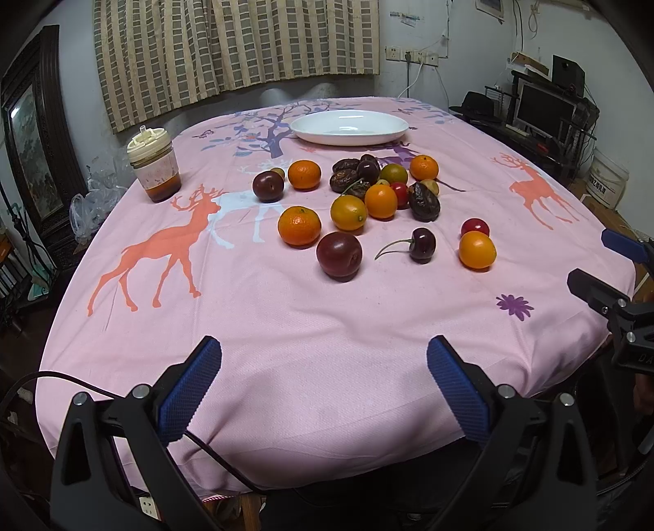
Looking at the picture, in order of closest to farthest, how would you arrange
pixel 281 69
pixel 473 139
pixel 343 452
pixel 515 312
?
pixel 343 452 → pixel 515 312 → pixel 473 139 → pixel 281 69

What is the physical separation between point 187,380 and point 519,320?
214 mm

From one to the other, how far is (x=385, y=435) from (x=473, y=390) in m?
0.08

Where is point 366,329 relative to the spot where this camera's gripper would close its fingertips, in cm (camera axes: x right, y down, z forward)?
(3.0, 0.7, 4.0)

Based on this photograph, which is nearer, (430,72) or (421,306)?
(421,306)

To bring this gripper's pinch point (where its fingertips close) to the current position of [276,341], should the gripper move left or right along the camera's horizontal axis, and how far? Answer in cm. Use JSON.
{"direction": "left", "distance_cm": 3.2}

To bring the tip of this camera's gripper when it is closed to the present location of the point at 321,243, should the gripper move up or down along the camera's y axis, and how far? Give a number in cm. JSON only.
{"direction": "up", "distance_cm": 5.6}

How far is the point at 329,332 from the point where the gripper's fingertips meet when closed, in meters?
0.04

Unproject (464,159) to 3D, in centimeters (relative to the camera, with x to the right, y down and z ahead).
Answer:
(27.0, -21.0, 39.3)

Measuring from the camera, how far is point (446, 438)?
0.12 m

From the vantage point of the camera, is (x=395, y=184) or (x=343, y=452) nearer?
(x=343, y=452)

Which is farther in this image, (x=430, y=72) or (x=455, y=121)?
(x=430, y=72)

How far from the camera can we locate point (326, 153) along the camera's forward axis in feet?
1.36

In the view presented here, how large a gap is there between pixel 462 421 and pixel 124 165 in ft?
4.74

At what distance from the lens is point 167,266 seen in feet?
0.80

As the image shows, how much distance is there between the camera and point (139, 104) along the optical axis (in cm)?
77.2

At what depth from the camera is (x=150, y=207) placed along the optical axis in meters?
0.35

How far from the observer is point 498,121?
94.8cm

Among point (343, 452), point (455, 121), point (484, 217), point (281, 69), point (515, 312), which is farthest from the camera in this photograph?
point (281, 69)

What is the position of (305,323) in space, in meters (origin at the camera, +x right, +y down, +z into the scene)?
(-0.014, 0.040, 0.181)

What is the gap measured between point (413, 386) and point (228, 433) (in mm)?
115

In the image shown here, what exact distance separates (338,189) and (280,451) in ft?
0.96

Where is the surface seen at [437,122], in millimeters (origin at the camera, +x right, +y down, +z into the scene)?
(314, -403, 554)

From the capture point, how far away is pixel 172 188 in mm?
364

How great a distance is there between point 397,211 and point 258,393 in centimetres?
24.0

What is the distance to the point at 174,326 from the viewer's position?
19.1 centimetres

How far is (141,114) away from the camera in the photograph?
80.6cm
